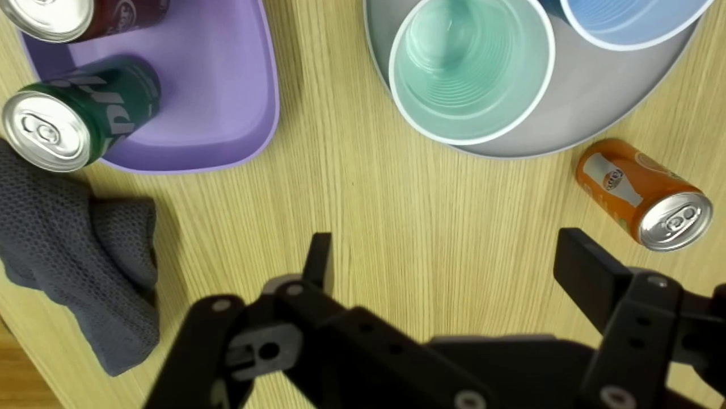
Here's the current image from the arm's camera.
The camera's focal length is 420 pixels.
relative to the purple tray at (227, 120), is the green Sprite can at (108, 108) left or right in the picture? Left.
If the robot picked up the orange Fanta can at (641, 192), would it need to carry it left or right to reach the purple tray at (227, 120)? Left.
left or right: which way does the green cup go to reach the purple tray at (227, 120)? Left.
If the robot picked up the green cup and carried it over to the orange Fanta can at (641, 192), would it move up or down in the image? Down.
